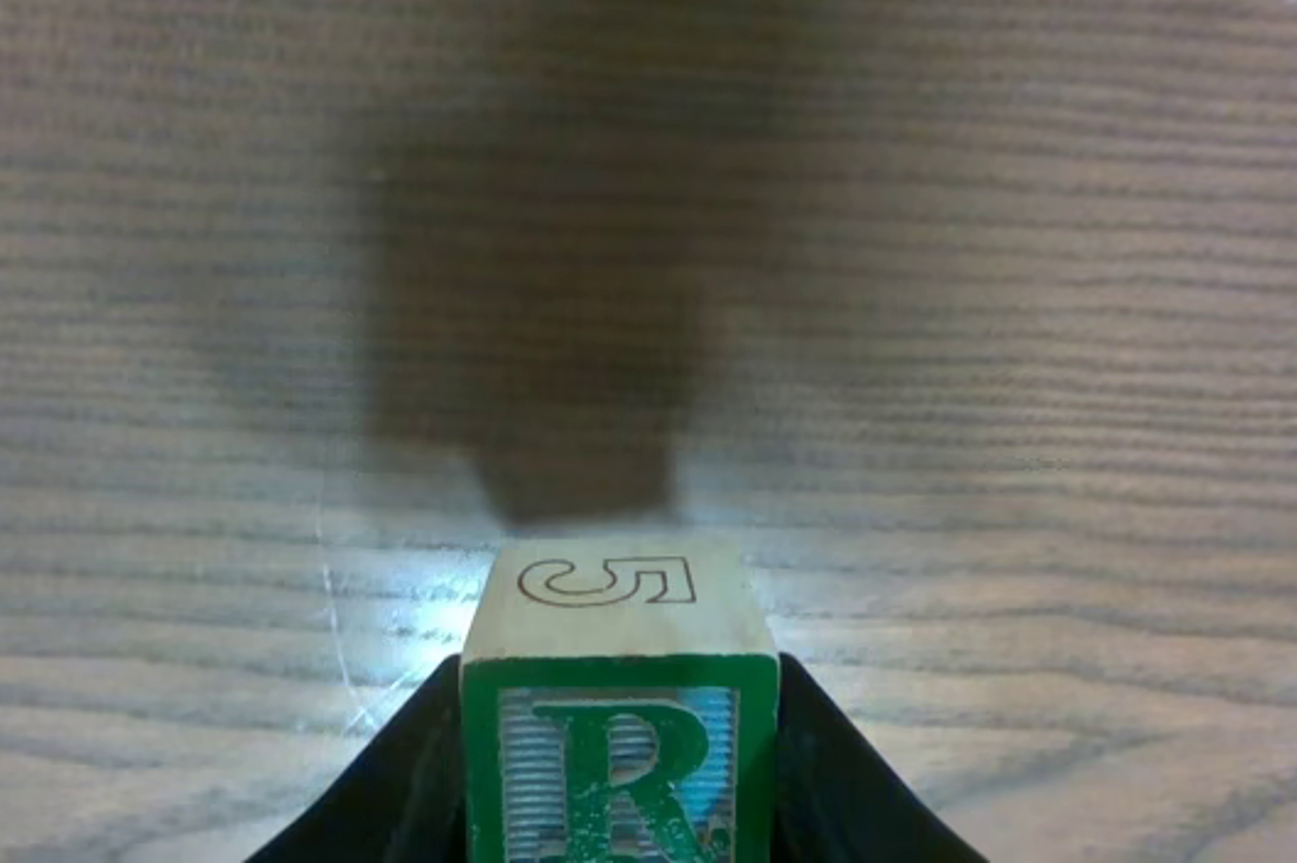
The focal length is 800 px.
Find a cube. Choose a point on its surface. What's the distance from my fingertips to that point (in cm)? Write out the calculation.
Where the fingertips would meet: at (597, 705), depth ≈ 9.5 cm
Cube: at (623, 655), depth ≈ 7.4 cm
Ahead = object depth - fingertip depth = 7.4 - 9.5 = -2.1 cm
Right of the fingertips ≈ 0.3 cm
Down from the fingertips ≈ -1.2 cm
Straight-line distance = sqrt(ahead^2 + right^2 + down^2) = sqrt((-2.1)^2 + 0.3^2 + (-1.2)^2) = 2.4 cm
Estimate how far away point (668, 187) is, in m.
0.121
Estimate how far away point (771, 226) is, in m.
0.123
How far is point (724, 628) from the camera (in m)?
0.079
